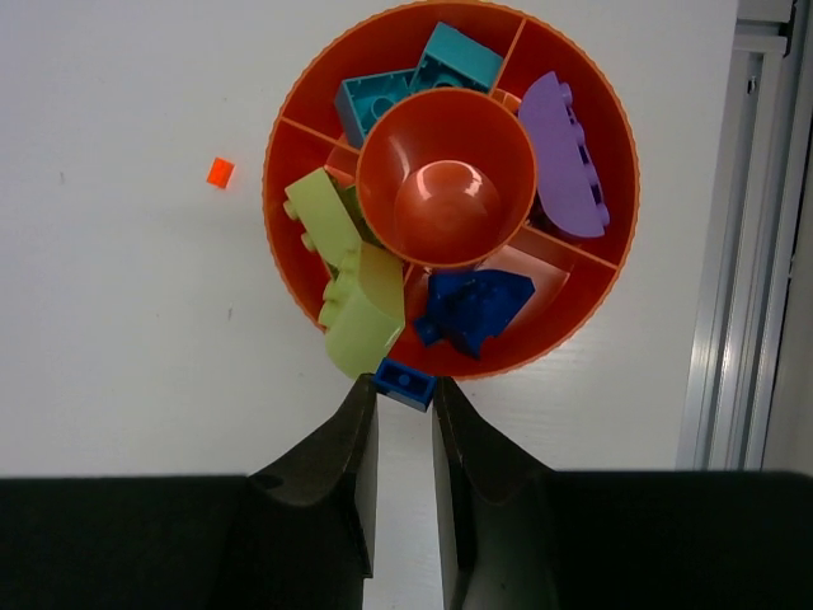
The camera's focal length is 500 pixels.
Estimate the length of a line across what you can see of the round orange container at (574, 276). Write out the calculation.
Real size: about 14.7 cm
Opposite edges: (282, 107), (624, 260)
Apparent size = sqrt((624 - 282)^2 + (260 - 107)^2) = 375 px
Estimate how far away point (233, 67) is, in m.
0.293
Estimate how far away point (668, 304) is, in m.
0.282
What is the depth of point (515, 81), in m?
0.227
